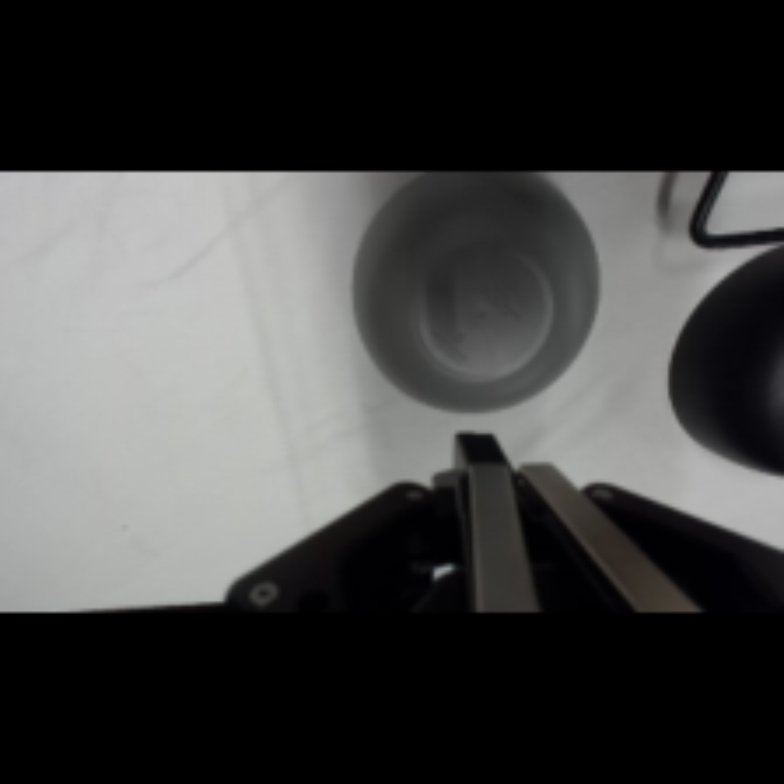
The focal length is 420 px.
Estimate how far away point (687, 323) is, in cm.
31.4
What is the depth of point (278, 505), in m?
0.391
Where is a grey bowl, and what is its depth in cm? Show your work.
Pixel: (474, 292)
Edge pixels: (355, 292), (596, 292)
Span in the image = 596 − 355 = 241 px
Real span ≈ 15.6 cm
Depth = focal length × real span ÷ span in the image = 420 × 15.6 ÷ 241 = 27.2 cm
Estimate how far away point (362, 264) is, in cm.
28.6
